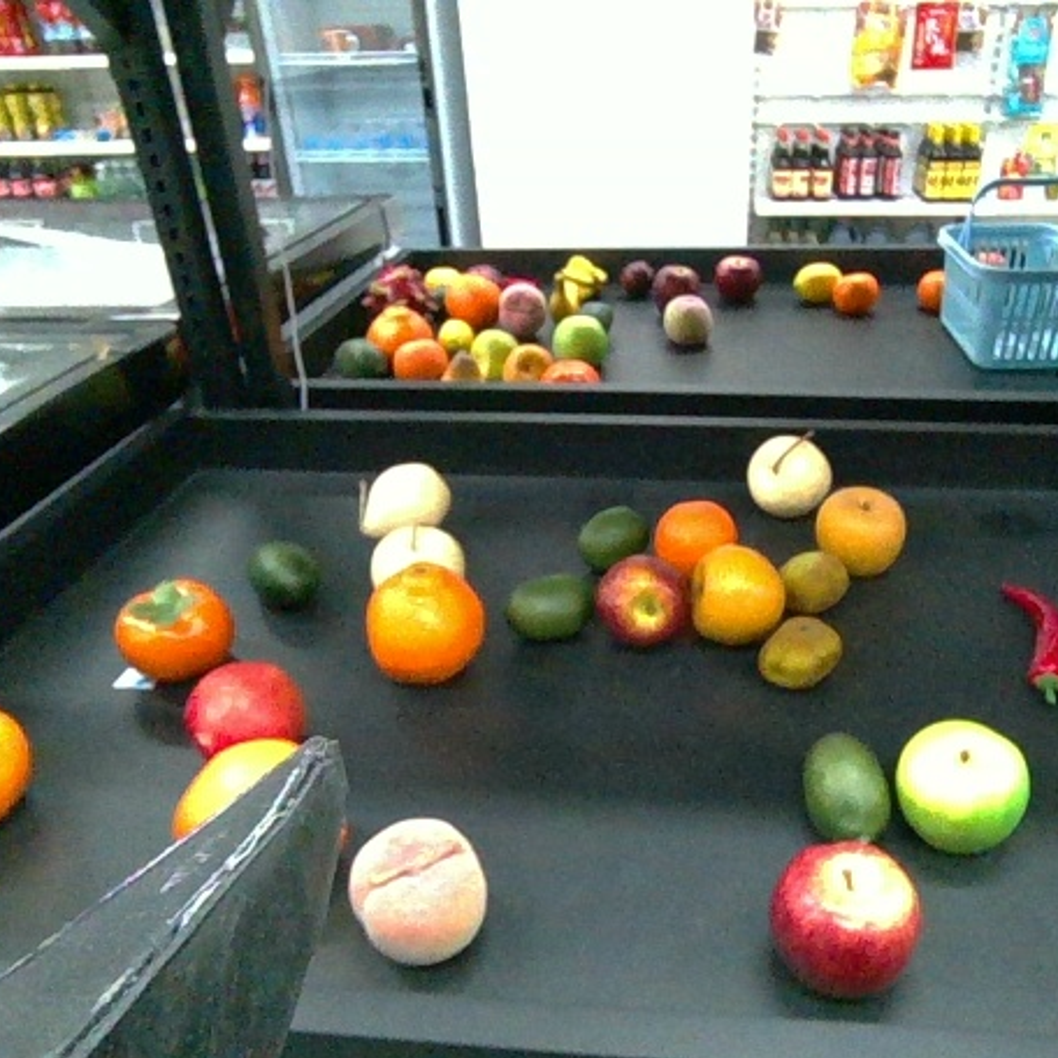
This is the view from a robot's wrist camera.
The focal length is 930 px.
- Planning a pinch grasp: is the pale peach narrower than the 5 centimeters finger gap? Return a boolean.
- False
- Planning a pinch grasp: is the red apple narrower than the 6 centimeters finger gap? Return a boolean.
- False
- Measure how far the oval yellow fruit at (736, 592) and the red apple at (845, 917) are from each other.
- 34.3 centimeters
- What distance is the oval yellow fruit from the camera at?
- 78.9 centimeters
